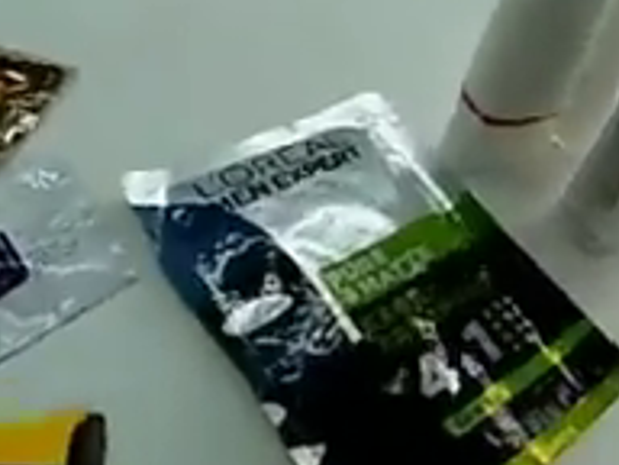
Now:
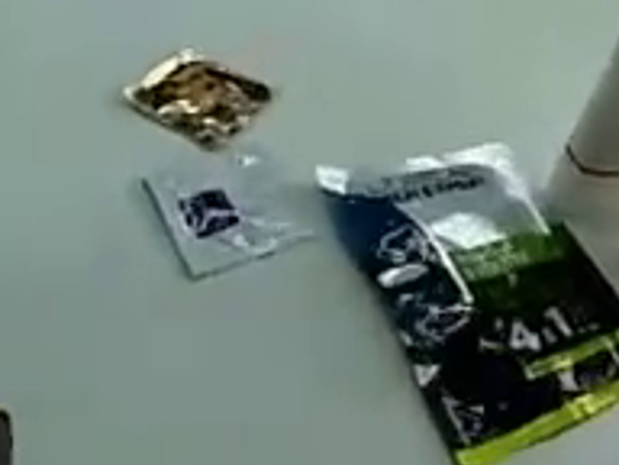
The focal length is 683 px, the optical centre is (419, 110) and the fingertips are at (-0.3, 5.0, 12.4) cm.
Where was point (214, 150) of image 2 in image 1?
out of view
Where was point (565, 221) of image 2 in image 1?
[470, 188]
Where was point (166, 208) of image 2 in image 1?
out of view
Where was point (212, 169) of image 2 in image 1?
out of view
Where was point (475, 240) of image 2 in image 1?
[353, 243]
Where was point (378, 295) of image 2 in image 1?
[229, 351]
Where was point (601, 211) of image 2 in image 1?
[516, 169]
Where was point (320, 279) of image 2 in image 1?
[148, 340]
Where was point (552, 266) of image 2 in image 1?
[463, 259]
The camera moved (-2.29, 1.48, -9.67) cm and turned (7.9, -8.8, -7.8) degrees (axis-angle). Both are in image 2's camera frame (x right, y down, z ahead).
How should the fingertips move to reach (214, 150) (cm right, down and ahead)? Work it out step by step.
Same point in image 1: out of view, so can't triangulate
Depth ≈ 33.2 cm
Right of the camera ≈ -10.3 cm
Down from the camera ≈ 2.0 cm
Offset = (right, down, depth) - fingertips = (-10.3, 2.0, 33.2) - (-0.3, 5.0, 12.4) = (-10.0, -3.0, 20.8) cm
Would the fingertips close on that exact spot? no
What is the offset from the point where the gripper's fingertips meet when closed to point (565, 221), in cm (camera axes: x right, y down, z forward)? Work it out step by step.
Same point in image 1: (470, 188)
Lens distortion: small
Corrected for the turn = (470, 188) rotated by (-7.9, 8.8, 7.8) degrees = (562, 302)
Parallax in y = 302 - 221 = 81 px
Pixels from centre = 302 - 110 = 192 px
Depth = (focal length · move down - pixels from centre · move ahead) / parallax = (683 · 1.48 - 192 · (-9.67)) / 81 = (1010.84 - (-1856.64)) / 81 = 2867.48 / 81 = 35.4 cm
Right of the camera ≈ 7.8 cm
Down from the camera ≈ 5.9 cm
Offset = (right, down, depth) - fingertips = (7.8, 5.9, 35.4) - (-0.3, 5.0, 12.4) = (8.1, 0.9, 23.0) cm
Would the fingertips close on that exact spot? no
